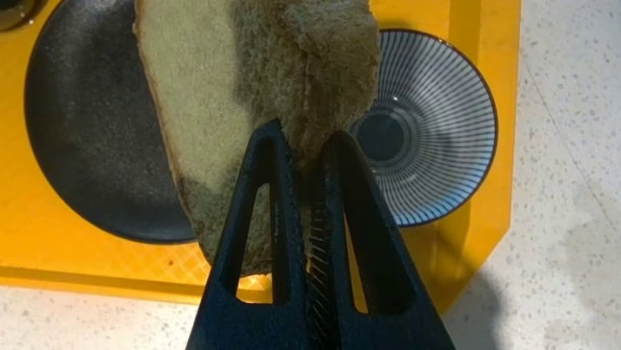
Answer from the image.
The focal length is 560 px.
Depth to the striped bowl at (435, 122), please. 37.7 centimeters
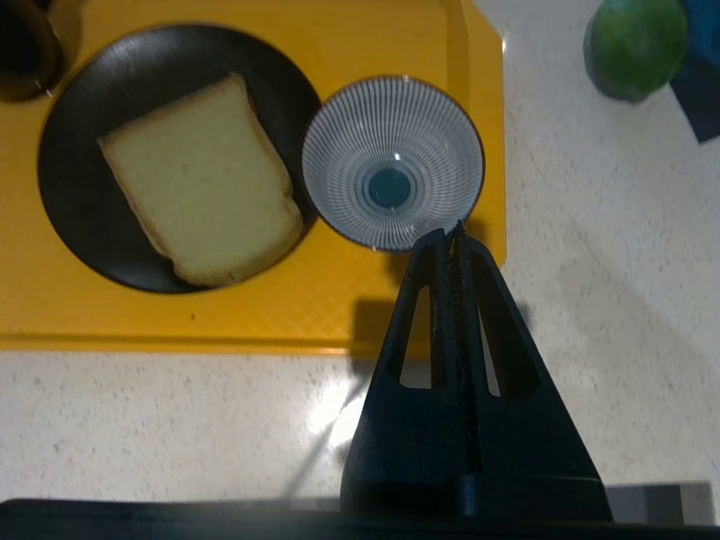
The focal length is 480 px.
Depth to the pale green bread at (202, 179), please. 34.5 centimeters
